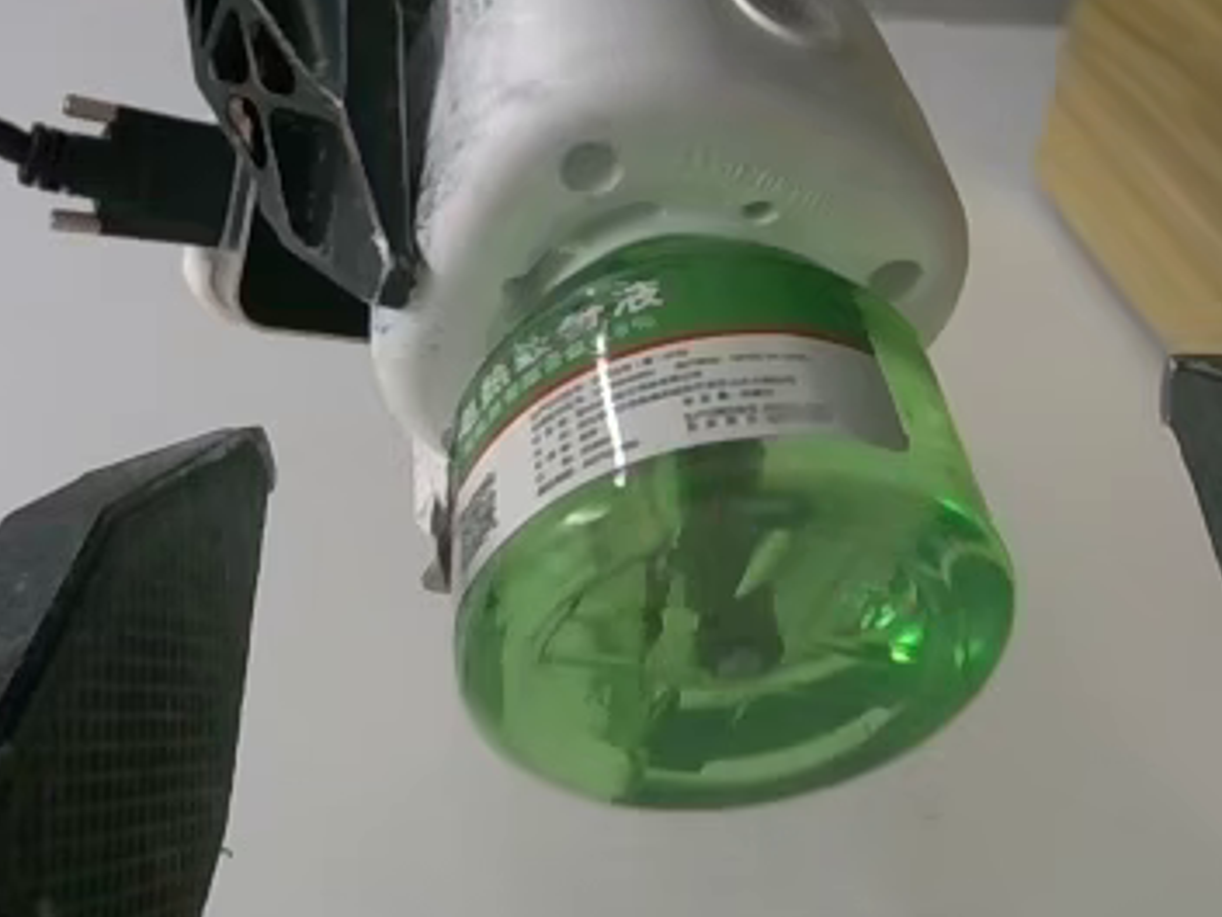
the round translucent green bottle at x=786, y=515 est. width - 4.5 cm
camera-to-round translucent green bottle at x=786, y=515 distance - 11.2 cm
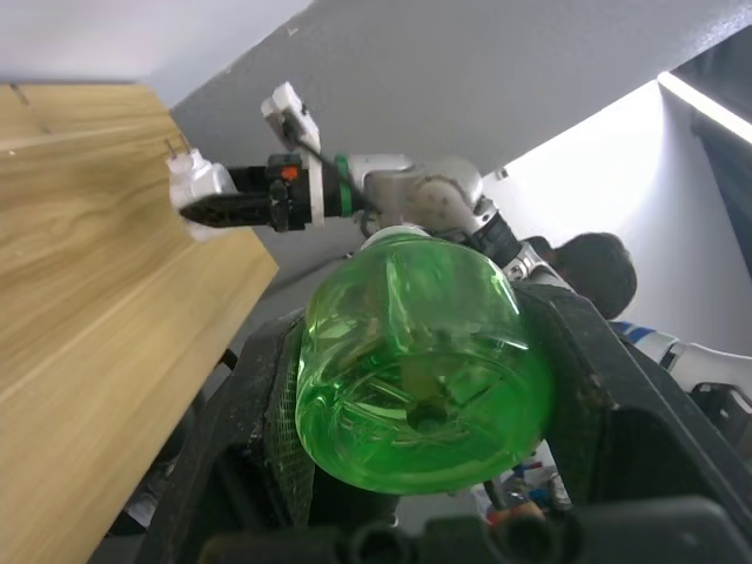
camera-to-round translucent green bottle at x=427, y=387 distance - 7.6 cm
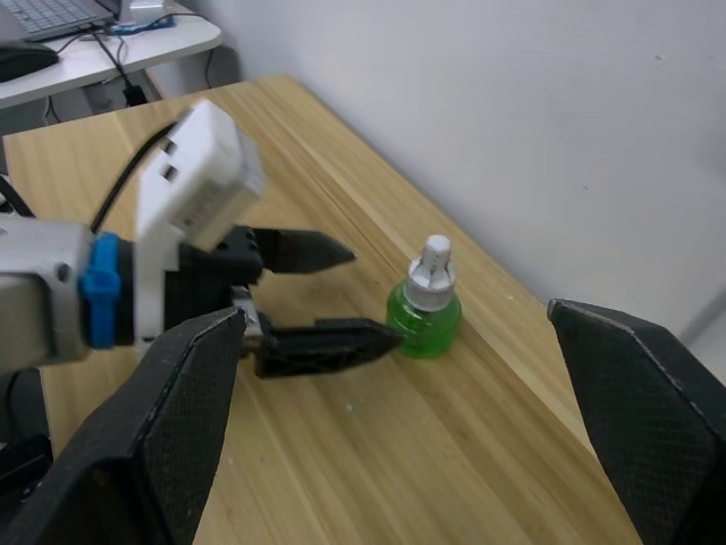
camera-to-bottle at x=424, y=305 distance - 24.3 cm
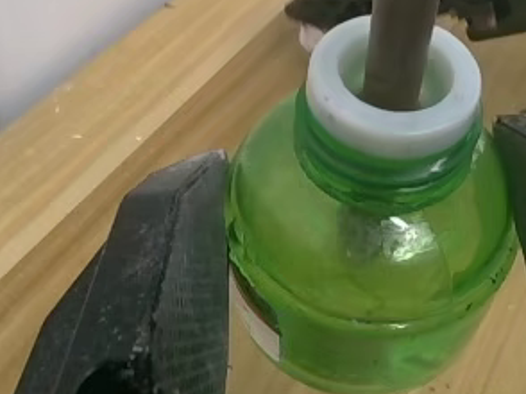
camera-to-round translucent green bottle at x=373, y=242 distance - 8.9 cm
